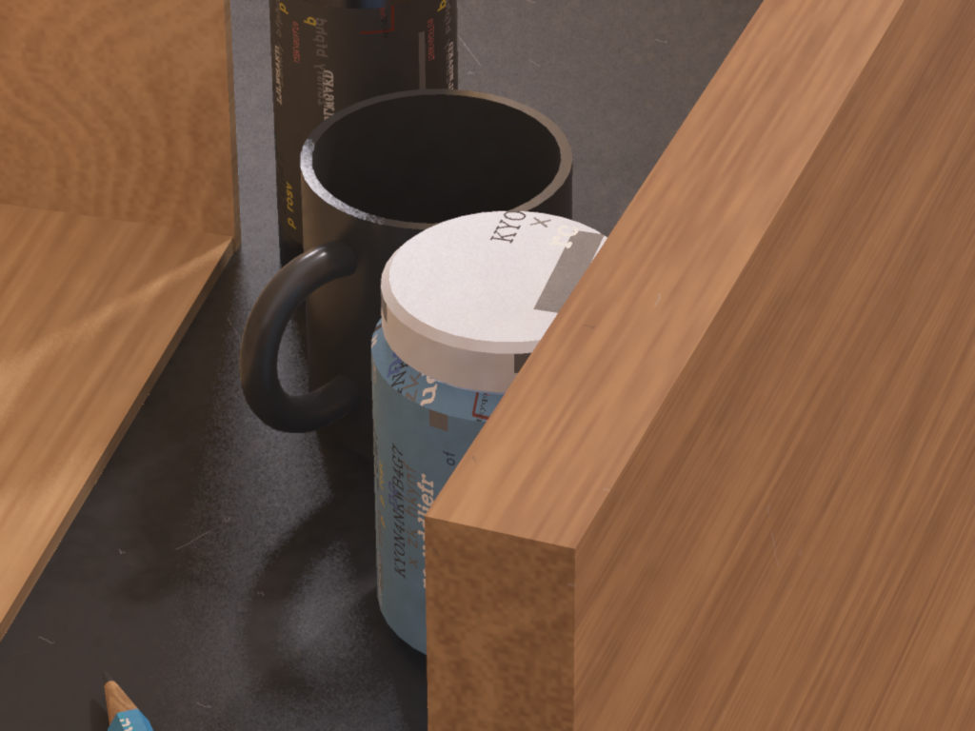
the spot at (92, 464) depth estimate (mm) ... 1088
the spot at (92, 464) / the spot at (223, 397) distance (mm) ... 51
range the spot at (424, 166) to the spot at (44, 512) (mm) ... 145
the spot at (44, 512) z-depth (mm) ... 1070
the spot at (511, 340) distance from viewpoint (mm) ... 963
